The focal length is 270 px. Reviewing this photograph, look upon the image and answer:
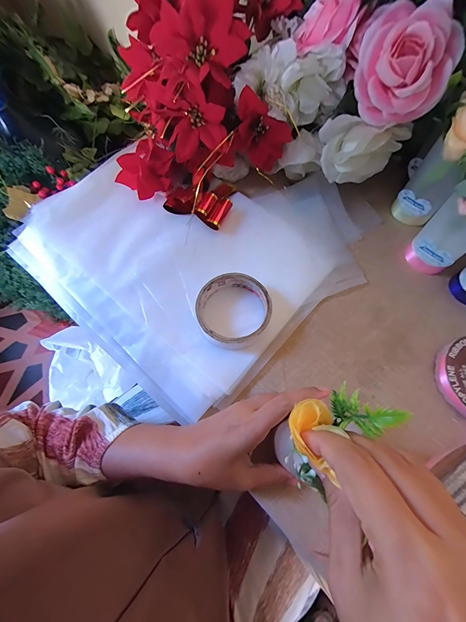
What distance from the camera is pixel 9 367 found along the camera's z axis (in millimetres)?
864

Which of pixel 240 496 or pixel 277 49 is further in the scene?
pixel 240 496

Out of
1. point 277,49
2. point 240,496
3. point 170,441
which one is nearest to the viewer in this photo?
point 170,441

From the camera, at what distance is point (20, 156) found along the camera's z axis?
650 mm

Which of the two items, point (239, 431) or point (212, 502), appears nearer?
point (239, 431)

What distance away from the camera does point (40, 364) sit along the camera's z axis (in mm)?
868

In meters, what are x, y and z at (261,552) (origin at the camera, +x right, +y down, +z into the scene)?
(0.036, 0.310, 0.343)

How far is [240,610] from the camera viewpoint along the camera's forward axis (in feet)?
1.058

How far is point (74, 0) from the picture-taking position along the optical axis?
34.60 inches

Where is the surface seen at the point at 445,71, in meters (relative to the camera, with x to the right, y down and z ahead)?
(0.203, -0.229, 0.255)

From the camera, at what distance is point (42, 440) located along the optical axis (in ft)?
0.958

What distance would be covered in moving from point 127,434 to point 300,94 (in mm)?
446

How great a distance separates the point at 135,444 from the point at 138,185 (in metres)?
0.340

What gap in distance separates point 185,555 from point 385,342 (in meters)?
0.321

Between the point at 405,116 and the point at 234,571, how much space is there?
567mm

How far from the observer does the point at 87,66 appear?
88.2cm

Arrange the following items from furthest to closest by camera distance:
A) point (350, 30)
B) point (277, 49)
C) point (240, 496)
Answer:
point (240, 496) > point (277, 49) > point (350, 30)

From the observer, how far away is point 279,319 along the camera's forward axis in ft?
1.054

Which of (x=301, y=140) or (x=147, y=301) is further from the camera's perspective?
(x=301, y=140)

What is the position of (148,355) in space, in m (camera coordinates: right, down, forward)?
(-0.095, 0.050, 0.301)

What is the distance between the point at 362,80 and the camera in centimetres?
28.4

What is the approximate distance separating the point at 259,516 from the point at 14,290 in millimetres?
841

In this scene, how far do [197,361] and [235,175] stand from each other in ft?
0.941
